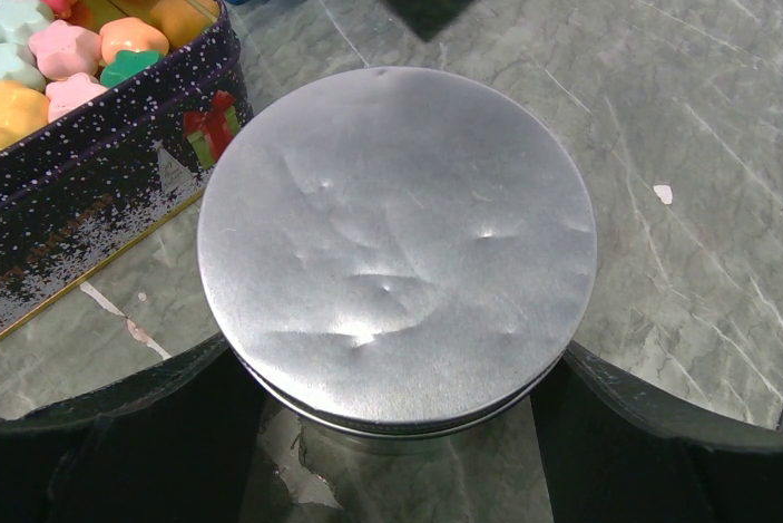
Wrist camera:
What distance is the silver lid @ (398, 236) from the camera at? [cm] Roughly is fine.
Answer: 10 centimeters
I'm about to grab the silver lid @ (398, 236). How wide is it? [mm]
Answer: 78 millimeters
